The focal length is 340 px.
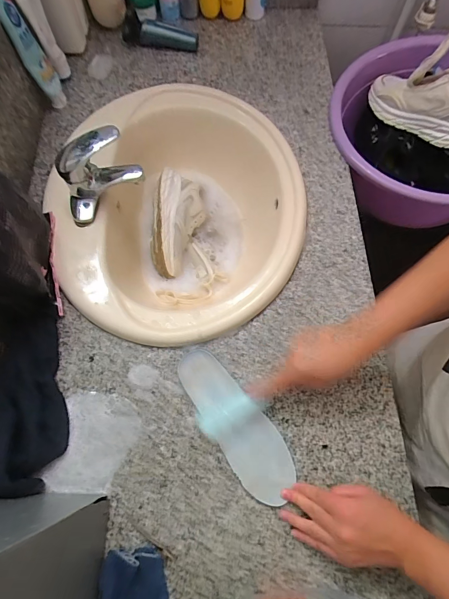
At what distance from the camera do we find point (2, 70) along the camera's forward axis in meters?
0.585

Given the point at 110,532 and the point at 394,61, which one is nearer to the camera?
the point at 110,532

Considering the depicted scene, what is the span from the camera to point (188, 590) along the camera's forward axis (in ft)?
1.310

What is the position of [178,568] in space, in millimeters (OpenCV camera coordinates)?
(-58, 340, 408)

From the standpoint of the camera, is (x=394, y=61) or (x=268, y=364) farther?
(x=394, y=61)

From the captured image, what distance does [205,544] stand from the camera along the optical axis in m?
0.418

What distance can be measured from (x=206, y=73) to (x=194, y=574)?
35.84 inches

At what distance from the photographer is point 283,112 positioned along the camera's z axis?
711 mm

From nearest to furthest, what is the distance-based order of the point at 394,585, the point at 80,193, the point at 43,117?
the point at 394,585
the point at 80,193
the point at 43,117

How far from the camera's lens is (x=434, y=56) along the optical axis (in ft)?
2.094

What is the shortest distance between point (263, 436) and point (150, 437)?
159 millimetres

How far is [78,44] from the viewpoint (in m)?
0.781

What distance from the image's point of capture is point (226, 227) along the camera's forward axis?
29.40 inches

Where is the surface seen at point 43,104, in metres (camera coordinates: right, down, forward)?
(-0.356, -0.381, 0.703)

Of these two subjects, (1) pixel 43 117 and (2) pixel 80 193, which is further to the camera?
(1) pixel 43 117

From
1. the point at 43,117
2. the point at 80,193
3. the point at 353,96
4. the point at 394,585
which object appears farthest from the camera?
the point at 353,96

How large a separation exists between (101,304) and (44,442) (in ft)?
0.678

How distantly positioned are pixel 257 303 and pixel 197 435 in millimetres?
220

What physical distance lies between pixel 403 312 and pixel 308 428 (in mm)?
208

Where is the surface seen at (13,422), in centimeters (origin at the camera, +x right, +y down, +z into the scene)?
(-27.9, 16.5, 44.9)

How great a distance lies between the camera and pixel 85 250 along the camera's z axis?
0.572 meters

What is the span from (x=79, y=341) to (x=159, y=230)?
0.820 ft

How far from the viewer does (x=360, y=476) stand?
0.446 meters
